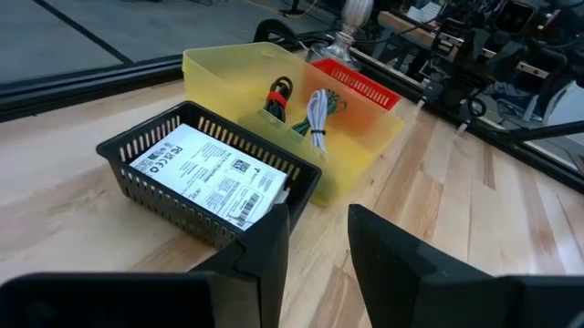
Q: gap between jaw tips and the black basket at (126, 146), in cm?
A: 19.5cm.
